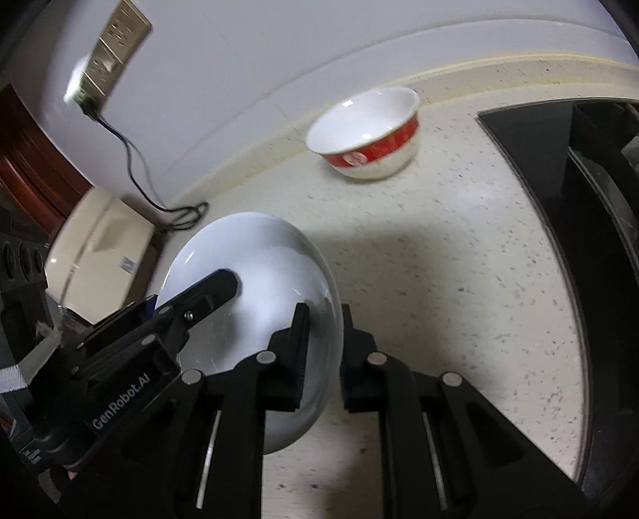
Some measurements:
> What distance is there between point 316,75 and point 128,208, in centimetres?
43.3 cm.
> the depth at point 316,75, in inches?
9.5 in.
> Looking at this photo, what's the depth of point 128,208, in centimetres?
38.3 cm.
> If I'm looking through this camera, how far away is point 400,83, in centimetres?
22.4 cm.
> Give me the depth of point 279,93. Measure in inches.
10.5 in.
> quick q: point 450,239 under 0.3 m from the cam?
Yes.
